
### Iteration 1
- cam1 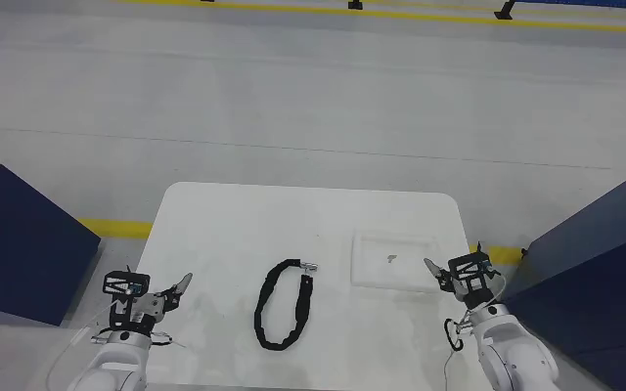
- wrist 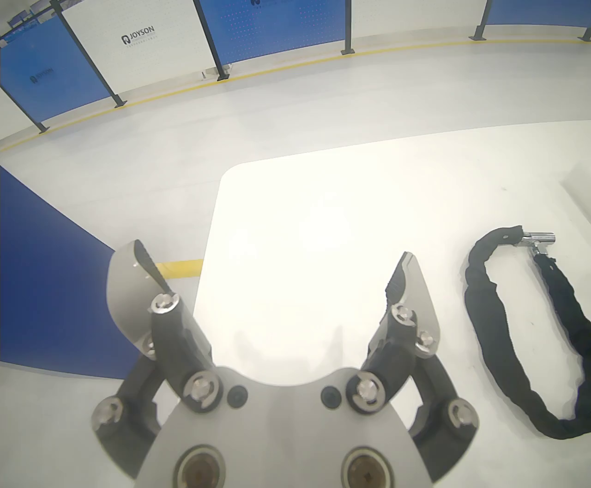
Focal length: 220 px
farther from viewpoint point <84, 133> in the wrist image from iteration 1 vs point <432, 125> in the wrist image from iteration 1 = Point <84, 133> in the wrist image from iteration 1.
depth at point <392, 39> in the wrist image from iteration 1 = 7.7 ft.

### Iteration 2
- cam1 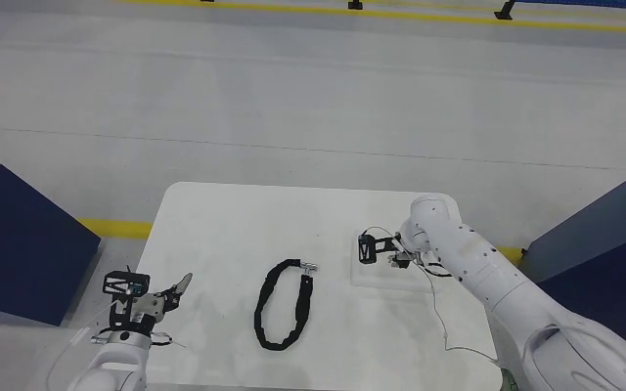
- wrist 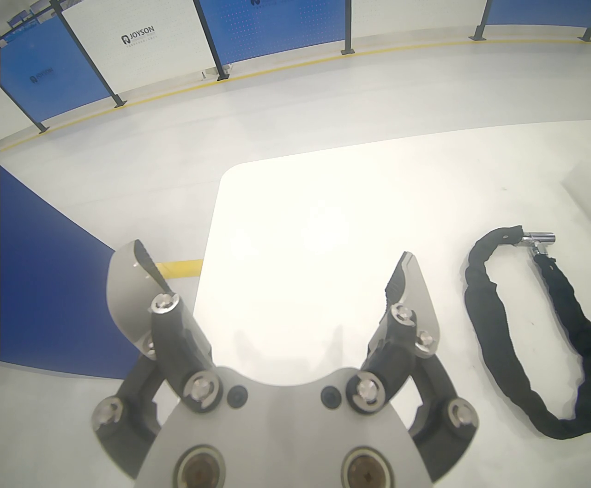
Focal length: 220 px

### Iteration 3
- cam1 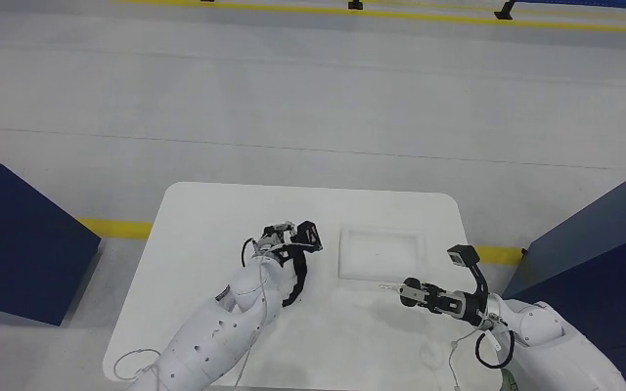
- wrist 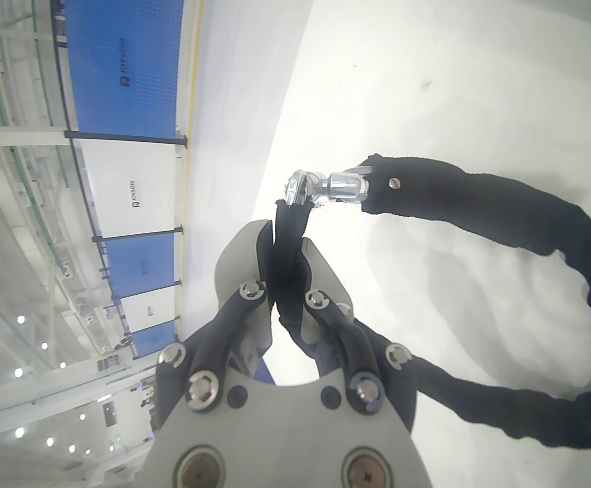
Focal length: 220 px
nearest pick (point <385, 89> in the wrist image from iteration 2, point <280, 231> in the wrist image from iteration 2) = Point <280, 231> in the wrist image from iteration 2.
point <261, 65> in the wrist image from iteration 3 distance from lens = 4.7 ft.
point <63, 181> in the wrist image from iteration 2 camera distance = 6.8 ft.
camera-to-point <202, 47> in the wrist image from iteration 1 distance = 7.6 ft.
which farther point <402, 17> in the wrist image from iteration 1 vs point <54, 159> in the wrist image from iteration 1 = Point <54, 159> in the wrist image from iteration 1.
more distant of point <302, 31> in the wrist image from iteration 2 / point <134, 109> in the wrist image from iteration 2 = Point <134, 109> in the wrist image from iteration 2.
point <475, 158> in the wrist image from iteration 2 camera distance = 1.3 ft.
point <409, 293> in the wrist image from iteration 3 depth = 0.7 ft.
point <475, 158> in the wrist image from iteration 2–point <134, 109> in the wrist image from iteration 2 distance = 11.8 ft.
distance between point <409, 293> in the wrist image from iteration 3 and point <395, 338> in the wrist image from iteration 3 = 0.2 ft.
